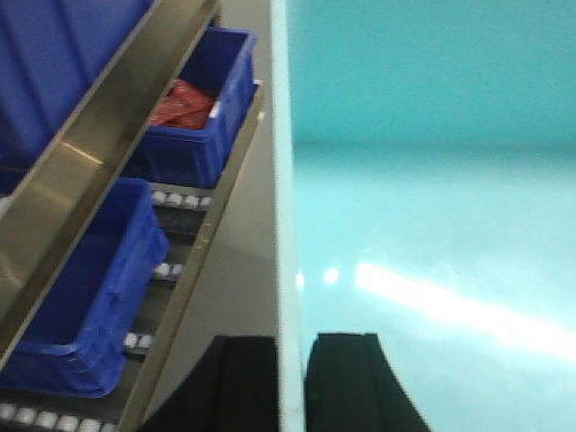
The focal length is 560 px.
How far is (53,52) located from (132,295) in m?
0.544

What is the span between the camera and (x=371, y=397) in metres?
0.090

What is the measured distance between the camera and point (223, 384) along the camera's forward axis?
9.5 cm

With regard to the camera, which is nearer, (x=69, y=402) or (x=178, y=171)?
(x=69, y=402)

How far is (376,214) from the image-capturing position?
0.239 m

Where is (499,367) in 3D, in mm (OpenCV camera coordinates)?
(81, 58, 219)

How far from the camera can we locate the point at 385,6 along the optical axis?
22.9 centimetres

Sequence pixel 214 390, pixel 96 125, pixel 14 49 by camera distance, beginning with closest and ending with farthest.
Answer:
pixel 214 390
pixel 14 49
pixel 96 125

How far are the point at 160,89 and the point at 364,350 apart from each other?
59.6 centimetres

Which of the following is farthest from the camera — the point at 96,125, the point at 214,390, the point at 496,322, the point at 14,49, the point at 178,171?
the point at 178,171

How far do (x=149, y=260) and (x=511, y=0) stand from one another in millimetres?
849

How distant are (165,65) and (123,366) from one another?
1.662 feet

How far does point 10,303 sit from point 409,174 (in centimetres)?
34.4

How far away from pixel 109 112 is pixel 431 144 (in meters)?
0.376

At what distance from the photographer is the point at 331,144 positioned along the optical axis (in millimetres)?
255

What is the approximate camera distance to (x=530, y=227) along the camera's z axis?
23.1 cm

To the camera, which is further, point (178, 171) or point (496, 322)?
point (178, 171)

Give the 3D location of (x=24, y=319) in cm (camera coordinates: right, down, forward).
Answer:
(-21.6, 8.5, 46.6)

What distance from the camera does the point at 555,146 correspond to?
25.0 cm

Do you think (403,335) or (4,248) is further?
(4,248)

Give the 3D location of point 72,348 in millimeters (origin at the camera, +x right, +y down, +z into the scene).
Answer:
(-290, 179, 764)

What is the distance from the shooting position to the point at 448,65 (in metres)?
0.246

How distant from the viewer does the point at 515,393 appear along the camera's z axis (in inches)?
8.47
